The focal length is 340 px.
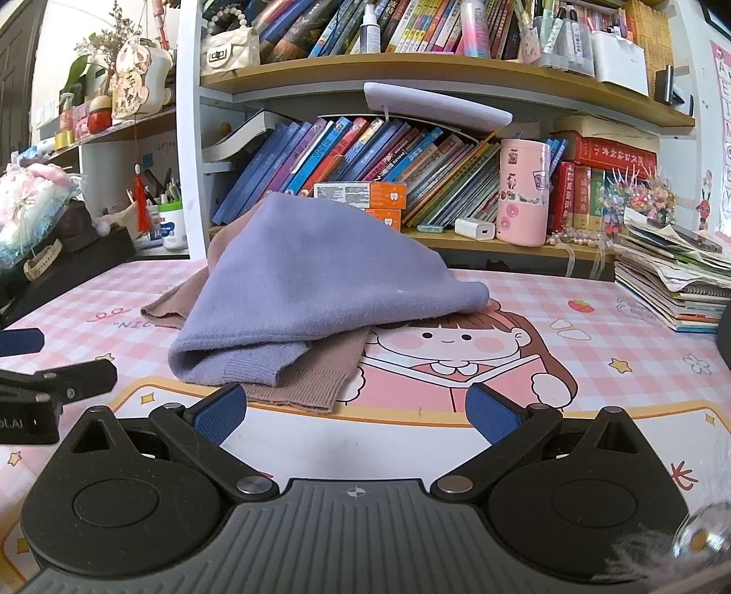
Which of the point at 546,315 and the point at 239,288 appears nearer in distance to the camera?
the point at 239,288

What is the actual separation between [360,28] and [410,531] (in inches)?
24.20

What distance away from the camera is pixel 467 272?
0.471 m

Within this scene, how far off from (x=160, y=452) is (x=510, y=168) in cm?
52.0

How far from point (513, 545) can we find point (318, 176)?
588 mm

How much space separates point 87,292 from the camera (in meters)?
0.434

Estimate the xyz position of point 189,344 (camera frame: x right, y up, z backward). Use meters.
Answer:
(-0.122, -0.030, -0.233)

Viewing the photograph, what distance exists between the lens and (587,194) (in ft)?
1.737

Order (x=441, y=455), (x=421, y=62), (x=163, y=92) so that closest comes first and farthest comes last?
(x=441, y=455)
(x=421, y=62)
(x=163, y=92)

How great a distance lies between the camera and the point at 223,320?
25.0cm

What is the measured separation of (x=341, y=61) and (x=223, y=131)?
31.4 cm

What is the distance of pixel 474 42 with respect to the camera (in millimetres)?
393

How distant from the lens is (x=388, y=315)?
0.304 meters

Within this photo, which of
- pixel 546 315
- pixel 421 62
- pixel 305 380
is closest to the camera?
pixel 305 380

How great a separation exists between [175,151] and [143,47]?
401mm

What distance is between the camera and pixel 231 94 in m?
0.554

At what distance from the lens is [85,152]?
59.5 cm

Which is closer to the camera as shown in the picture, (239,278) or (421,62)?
(239,278)

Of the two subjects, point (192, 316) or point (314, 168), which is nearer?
point (192, 316)

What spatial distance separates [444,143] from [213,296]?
449mm

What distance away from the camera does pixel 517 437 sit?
0.223ft

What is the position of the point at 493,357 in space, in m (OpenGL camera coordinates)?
(0.118, -0.045, -0.268)

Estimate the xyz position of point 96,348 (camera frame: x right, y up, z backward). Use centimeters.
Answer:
(-26.8, -4.6, -27.9)
